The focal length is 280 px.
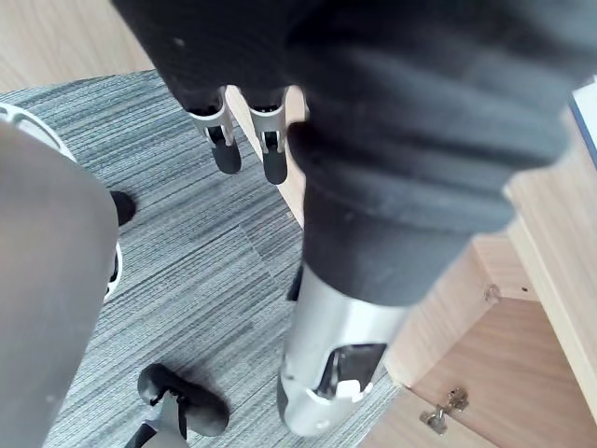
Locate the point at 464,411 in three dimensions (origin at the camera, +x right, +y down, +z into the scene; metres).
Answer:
(0.283, 0.326, 0.512)

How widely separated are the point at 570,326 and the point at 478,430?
353 mm

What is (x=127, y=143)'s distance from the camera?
0.525 metres

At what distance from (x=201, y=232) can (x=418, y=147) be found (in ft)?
1.868

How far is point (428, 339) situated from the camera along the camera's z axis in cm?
64.1

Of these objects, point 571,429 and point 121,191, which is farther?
point 121,191

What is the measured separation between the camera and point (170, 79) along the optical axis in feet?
0.277

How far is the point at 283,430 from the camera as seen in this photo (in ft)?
1.967

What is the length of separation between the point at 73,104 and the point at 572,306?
74.0 cm

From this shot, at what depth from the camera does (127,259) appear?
517mm

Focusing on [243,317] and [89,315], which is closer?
[89,315]

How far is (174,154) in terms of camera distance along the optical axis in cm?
55.3

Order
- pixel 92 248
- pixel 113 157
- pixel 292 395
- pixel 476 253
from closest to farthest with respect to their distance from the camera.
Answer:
pixel 292 395, pixel 92 248, pixel 113 157, pixel 476 253

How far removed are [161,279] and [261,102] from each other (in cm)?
51.3

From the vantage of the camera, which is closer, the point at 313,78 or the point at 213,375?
the point at 313,78

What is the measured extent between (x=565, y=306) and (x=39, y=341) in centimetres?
33.7

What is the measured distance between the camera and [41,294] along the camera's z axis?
10.8 cm

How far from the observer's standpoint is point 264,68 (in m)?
0.061

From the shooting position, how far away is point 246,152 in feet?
1.980

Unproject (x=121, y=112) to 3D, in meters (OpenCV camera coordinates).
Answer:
(-0.344, -0.219, 0.524)

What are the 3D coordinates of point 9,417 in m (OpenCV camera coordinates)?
(-0.112, 0.070, 0.103)

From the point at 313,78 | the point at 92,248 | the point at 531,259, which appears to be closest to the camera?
the point at 313,78

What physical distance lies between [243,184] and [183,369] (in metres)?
0.382
